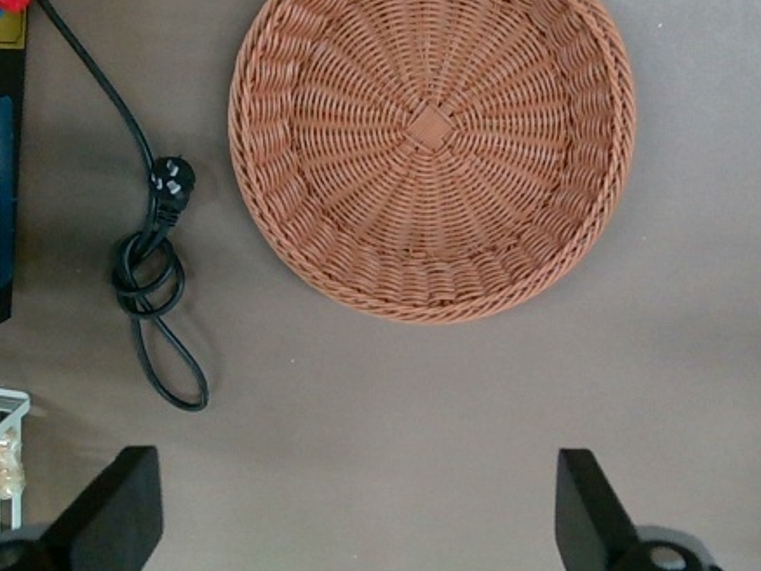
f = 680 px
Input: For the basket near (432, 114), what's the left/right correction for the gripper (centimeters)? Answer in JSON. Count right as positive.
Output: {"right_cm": 2.9}
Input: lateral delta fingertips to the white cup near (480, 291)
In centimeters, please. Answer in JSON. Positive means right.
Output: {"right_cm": null}
